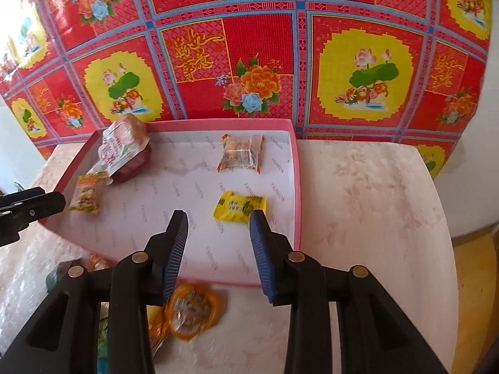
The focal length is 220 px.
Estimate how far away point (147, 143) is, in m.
0.236
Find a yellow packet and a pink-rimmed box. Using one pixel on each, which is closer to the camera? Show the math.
Yellow packet: at (234, 207), depth ≈ 18.3 cm
Pink-rimmed box: at (181, 177), depth ≈ 23.8 cm
Depths: 18.3 < 23.8
Closer: yellow packet
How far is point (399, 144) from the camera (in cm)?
21.4
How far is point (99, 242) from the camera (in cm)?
19.5
